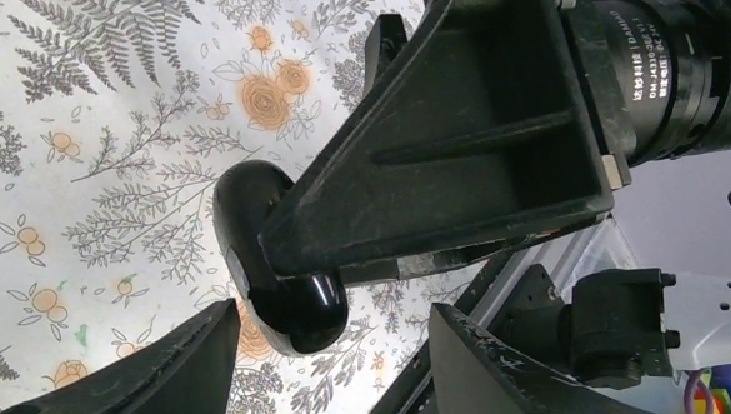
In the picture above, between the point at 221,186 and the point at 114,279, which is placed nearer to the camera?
the point at 221,186

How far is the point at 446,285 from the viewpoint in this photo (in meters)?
0.492

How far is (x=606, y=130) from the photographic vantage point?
141 millimetres

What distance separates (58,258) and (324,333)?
22.5cm

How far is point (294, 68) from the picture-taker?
448mm

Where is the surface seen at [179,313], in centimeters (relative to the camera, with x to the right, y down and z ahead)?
(-11.6, 6.6, 32.3)

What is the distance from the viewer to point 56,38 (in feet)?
1.071

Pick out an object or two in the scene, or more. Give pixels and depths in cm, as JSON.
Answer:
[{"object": "case", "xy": [305, 304], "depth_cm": 12.8}]

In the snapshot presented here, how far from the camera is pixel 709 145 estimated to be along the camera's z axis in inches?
7.81

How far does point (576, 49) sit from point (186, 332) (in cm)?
11.8

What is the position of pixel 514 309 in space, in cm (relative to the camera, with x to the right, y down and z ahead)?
(14.4, 10.0, 52.5)

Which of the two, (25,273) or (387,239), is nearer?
(387,239)

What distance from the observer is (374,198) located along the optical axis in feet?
0.428

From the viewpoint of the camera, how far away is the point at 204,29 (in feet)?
1.315

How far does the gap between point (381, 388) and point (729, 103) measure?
0.995ft

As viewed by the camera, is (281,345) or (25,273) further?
(25,273)

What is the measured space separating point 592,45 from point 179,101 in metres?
0.292

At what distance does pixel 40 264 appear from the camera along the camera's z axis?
281 mm
